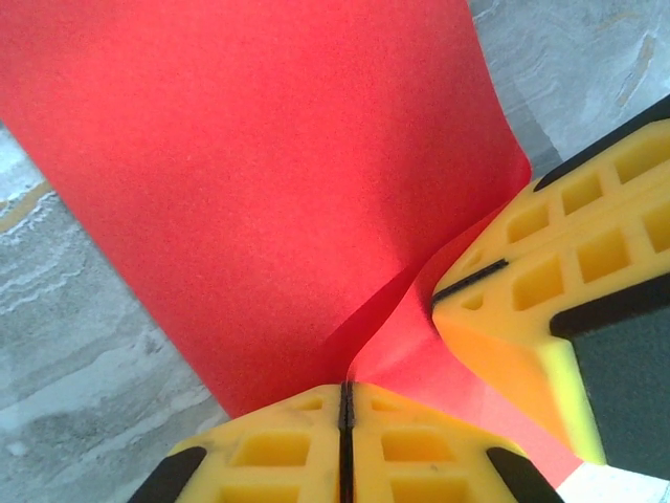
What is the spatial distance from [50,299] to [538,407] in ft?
0.297

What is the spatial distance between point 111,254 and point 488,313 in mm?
71

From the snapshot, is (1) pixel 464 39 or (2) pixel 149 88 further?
(1) pixel 464 39

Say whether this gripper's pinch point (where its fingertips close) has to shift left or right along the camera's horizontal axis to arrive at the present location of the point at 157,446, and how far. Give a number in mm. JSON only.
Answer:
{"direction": "left", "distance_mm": 38}

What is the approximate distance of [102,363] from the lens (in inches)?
3.00

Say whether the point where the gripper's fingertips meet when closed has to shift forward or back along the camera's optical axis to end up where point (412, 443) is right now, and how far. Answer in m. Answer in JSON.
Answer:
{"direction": "back", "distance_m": 0.023}

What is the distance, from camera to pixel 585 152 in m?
0.090

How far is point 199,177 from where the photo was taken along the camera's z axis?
79 mm

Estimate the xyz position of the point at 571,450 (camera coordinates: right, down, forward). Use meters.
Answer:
(0.043, 0.037, 0.076)

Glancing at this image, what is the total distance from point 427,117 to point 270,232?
4.6 cm

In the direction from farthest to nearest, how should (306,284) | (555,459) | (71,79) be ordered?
(555,459)
(306,284)
(71,79)

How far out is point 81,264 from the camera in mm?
73

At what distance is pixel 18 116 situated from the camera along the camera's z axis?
0.220ft

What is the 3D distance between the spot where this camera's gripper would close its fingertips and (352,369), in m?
0.008

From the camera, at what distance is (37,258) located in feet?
0.231

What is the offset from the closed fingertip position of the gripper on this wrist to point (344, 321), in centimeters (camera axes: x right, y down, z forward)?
(0.0, -1.9, 0.1)

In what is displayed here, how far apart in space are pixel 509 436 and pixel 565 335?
0.072 metres

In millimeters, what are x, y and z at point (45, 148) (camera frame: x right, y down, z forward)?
(-50, -18, 69)

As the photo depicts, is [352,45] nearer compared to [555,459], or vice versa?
[352,45]

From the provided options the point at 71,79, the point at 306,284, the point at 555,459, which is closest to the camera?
the point at 71,79

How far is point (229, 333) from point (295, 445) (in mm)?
27

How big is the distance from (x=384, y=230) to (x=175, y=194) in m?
0.045

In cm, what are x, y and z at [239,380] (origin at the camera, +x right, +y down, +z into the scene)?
(-2.1, 2.7, 8.6)

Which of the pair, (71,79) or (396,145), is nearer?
(71,79)

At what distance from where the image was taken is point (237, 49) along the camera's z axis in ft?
0.258

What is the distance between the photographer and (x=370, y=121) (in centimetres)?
9.1

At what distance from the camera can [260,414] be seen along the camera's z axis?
73 mm
